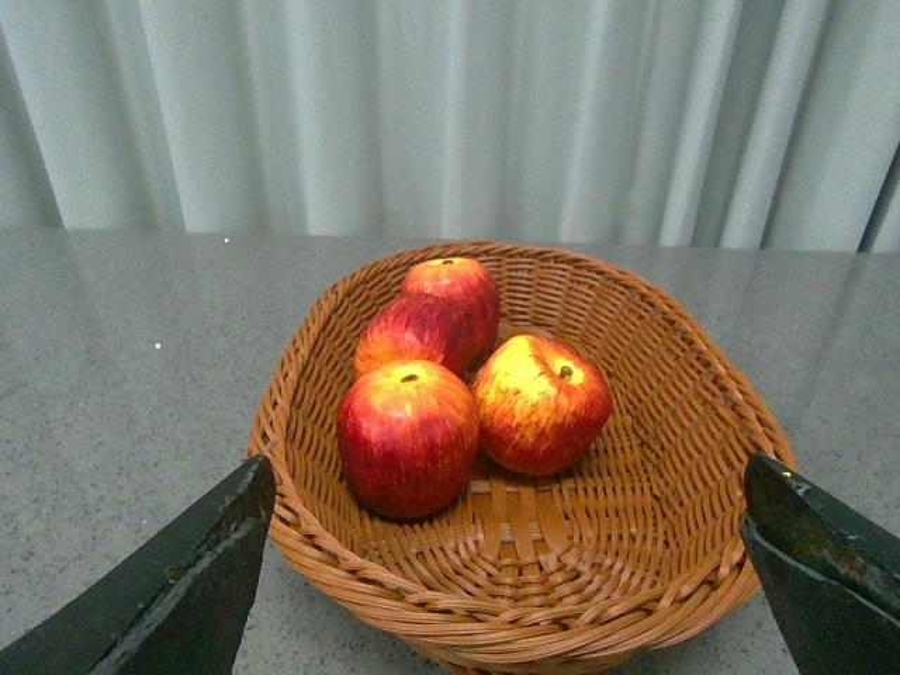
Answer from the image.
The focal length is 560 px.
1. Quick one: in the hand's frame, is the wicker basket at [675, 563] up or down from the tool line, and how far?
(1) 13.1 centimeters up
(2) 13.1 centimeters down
2
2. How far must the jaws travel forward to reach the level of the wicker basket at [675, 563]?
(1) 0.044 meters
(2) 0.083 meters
2
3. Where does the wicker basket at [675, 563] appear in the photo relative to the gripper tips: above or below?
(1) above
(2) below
2
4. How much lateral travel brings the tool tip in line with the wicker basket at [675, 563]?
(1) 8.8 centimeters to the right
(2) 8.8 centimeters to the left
1
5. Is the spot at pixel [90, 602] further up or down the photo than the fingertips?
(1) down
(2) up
1
